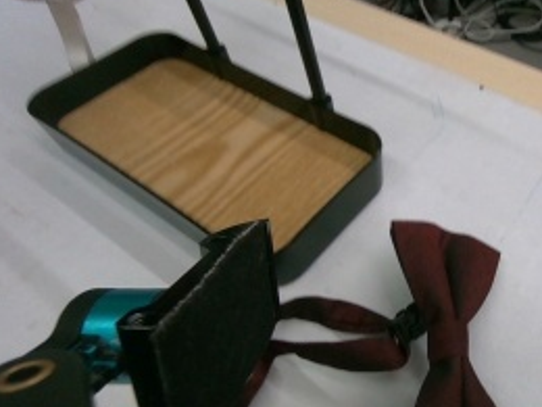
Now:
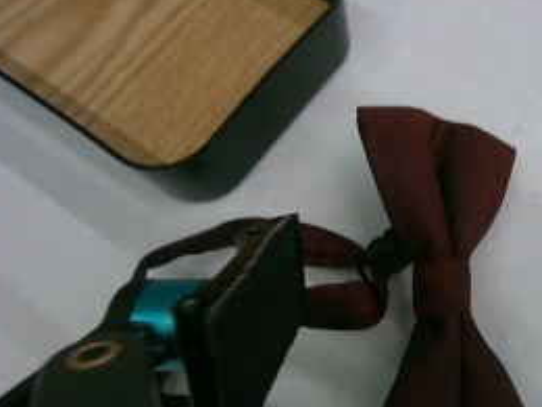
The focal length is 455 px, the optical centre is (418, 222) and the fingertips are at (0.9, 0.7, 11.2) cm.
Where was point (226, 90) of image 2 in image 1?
[296, 211]
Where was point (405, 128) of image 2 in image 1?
[423, 235]
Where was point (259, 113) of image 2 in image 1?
[323, 225]
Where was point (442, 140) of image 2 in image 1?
[448, 244]
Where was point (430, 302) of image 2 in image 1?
[440, 348]
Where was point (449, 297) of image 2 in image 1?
[453, 345]
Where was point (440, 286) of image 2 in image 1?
[447, 338]
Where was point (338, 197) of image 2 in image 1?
[373, 285]
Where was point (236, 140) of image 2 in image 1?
[306, 242]
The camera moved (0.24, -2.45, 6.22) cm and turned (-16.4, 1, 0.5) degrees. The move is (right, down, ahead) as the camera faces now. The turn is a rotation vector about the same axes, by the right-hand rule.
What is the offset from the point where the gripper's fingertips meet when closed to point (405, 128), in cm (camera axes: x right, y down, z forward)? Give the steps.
Same point in image 1: (423, 235)
Lens distortion: small
With the camera's turn undone = (423, 235) rotated by (16.4, -1, -0.5) degrees = (415, 102)
Shift in y = 102 - 128 = -26 px
Pixels from centre = 102 - 222 = -120 px
Depth = (focal length * move down - pixels from centre * move ahead) / shift = (455 * (-2.45) - (-120) * 6.22) / (-26) = (-1114.75 - (-746.4)) / (-26) = -368.35 / (-26) = 14.2 cm
Right of the camera = (x - centre x) * depth / focal length = (405 - 418) * 14.2 / 455 = -0.4 cm
Down from the camera = (y - centre y) * depth / focal length = (128 - 222) * 14.2 / 455 = -2.9 cm
Offset = (right, down, depth) - fingertips = (-0.4, -2.9, 14.2) - (0.9, 0.7, 11.2) = (-1.3, -3.6, 3.0) cm
Would closing now pinch that exact spot? no
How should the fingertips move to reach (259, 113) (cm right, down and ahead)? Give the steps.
Same point in image 1: (323, 225)
Lens distortion: small
With the camera's turn undone = (323, 225) rotated by (16.4, -1, -0.5) degrees = (310, 92)
Shift in x = 310 - 259 = 51 px
Pixels from centre = 310 - 418 = -108 px
Depth = (focal length * move right - pixels from centre * move ahead) / shift = (455 * 0.24 - (-108) * 6.22) / 51 = (109.2 - (-671.76)) / 51 = 780.96 / 51 = 15.3 cm
Right of the camera = (x - centre x) * depth / focal length = (259 - 418) * 15.3 / 455 = -5.3 cm
Down from the camera = (y - centre y) * depth / focal length = (113 - 222) * 15.3 / 455 = -3.7 cm
Offset = (right, down, depth) - fingertips = (-5.3, -3.7, 15.3) - (0.9, 0.7, 11.2) = (-6.2, -4.4, 4.1) cm
Would closing now pinch that exact spot? no
